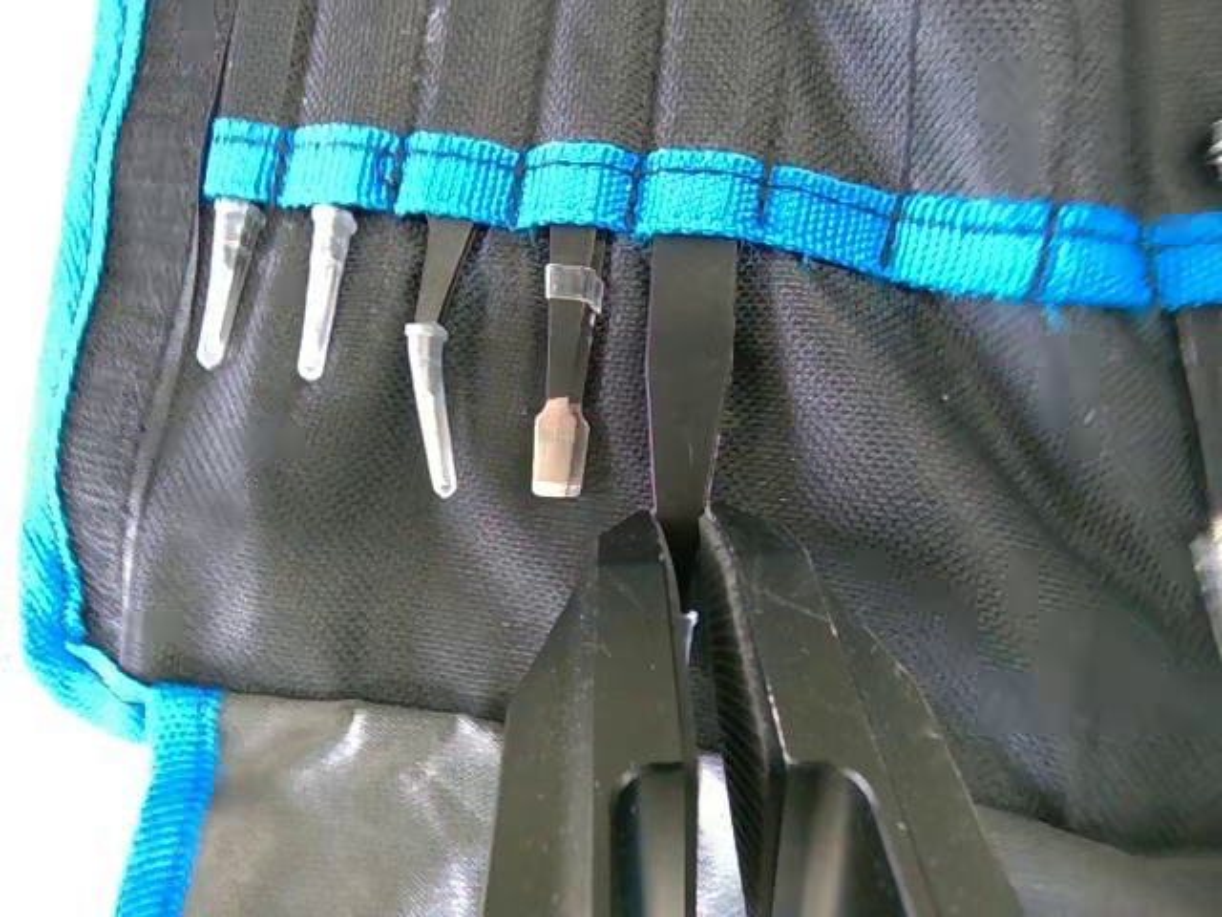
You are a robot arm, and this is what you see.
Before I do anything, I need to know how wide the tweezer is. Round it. About 1 cm.
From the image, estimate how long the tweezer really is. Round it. It's about 5 cm long.
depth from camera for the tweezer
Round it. About 10 cm from the camera.
